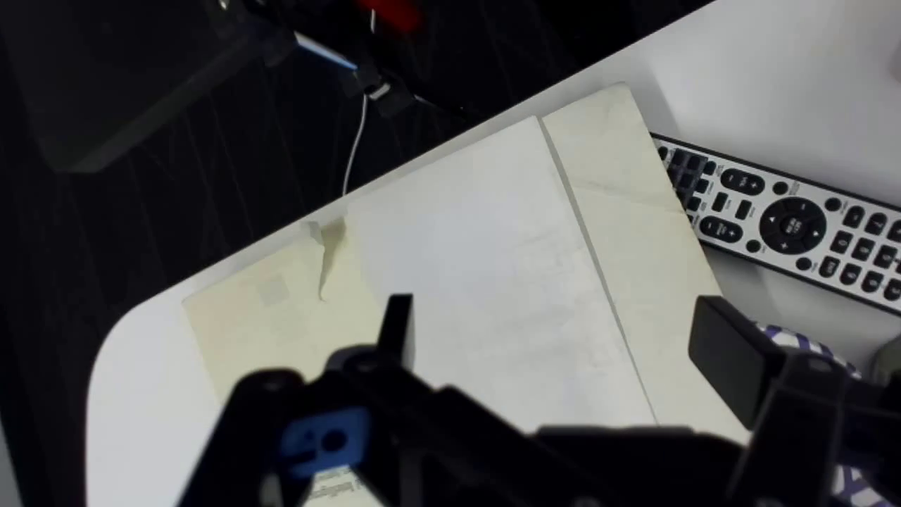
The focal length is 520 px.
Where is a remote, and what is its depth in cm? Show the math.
Position in the image: (808, 229)
Edges: (761, 265), (794, 176)
Apparent span = sqrt((794 - 761)**2 + (265 - 176)**2) = 95 px
Physical span ~ 5.0 cm
Distance = focal length * physical span / apparent span = 520 * 5.0 / 95 = 27.4 cm
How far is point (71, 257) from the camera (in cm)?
160.5
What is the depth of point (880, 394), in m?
0.114
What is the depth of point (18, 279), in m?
1.707
